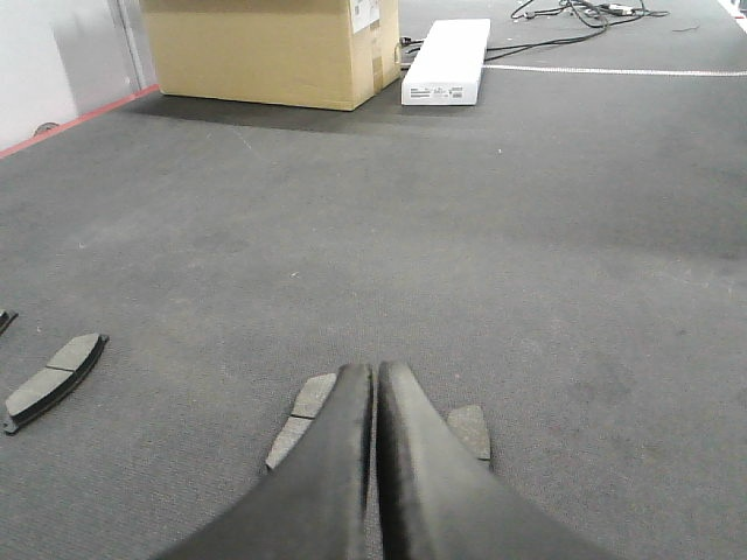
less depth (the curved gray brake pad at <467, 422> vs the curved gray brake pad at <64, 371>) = curved gray brake pad at <467, 422>
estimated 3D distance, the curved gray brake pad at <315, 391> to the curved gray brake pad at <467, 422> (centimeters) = 12
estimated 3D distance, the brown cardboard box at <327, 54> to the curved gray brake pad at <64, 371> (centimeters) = 74
